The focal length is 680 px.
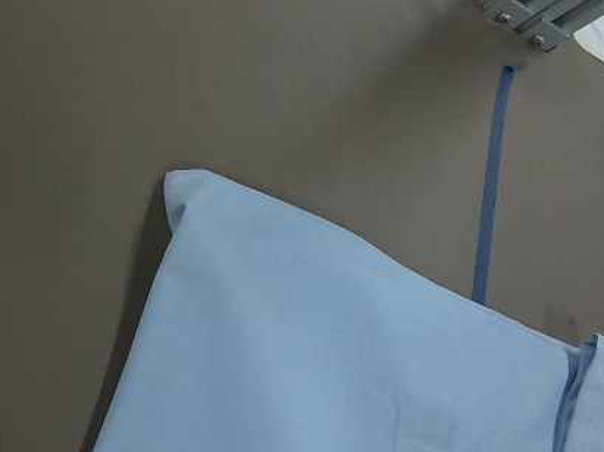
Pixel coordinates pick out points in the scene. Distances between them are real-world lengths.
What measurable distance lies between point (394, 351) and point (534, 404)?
0.324 ft

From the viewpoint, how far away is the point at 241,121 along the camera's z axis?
35.5cm

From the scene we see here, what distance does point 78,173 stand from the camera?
11.95 inches

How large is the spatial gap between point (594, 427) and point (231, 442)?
23.5 cm

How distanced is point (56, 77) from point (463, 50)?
0.884 feet

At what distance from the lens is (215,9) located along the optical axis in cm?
36.5

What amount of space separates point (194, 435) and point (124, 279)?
0.244ft

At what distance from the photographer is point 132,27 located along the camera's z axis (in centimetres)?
33.7

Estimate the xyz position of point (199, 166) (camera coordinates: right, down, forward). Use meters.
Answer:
(-0.051, -0.030, 0.336)

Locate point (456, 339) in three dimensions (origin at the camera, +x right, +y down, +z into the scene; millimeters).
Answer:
(85, 63, 388)

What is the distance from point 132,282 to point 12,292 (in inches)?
2.02

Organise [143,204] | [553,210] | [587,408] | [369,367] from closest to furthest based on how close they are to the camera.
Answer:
[143,204] < [369,367] < [587,408] < [553,210]

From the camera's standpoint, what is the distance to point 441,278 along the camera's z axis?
395 mm

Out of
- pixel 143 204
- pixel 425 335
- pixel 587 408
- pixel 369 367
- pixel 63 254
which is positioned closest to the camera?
pixel 63 254

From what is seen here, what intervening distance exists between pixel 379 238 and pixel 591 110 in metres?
0.231

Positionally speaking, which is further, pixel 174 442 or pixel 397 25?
pixel 397 25

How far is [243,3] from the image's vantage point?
37.5cm

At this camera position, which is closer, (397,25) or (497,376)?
(497,376)

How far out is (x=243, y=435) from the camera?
1.021 feet

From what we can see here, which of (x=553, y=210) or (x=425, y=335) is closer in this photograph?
(x=425, y=335)

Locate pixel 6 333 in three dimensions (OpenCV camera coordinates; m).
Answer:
(-0.119, 0.044, 0.272)

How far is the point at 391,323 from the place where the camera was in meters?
0.369

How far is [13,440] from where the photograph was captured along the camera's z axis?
0.866ft
